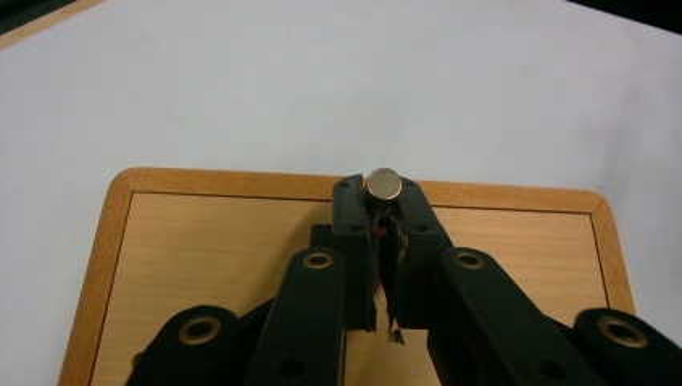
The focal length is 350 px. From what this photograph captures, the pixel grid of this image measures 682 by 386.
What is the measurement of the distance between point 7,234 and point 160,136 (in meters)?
0.080

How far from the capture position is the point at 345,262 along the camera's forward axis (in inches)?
3.03

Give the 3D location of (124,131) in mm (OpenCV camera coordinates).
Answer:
(-120, -34, 193)

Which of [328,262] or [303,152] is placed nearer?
[328,262]

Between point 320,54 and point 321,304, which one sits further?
point 320,54

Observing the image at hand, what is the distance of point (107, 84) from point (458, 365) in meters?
0.243

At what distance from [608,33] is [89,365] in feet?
1.267

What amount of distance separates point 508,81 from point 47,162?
0.278 metres

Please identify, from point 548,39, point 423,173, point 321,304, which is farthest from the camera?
point 548,39

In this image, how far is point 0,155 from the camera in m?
0.180

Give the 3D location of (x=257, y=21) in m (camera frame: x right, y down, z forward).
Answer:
(-0.062, -0.127, 0.259)

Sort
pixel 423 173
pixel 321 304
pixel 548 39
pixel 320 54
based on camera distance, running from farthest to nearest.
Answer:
1. pixel 548 39
2. pixel 320 54
3. pixel 423 173
4. pixel 321 304

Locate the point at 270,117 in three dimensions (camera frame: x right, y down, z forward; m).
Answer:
(-0.041, -0.044, 0.205)

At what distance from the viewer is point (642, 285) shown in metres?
0.159

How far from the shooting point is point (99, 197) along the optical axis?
6.64 inches

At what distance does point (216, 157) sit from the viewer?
0.186 m

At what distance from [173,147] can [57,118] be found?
7.2 centimetres

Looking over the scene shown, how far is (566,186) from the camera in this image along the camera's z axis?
0.619 feet

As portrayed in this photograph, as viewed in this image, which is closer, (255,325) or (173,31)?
(255,325)

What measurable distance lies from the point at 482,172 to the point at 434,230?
0.129 m

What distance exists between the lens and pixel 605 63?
25.4 cm

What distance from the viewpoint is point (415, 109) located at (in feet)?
0.707

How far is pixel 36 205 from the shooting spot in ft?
0.540
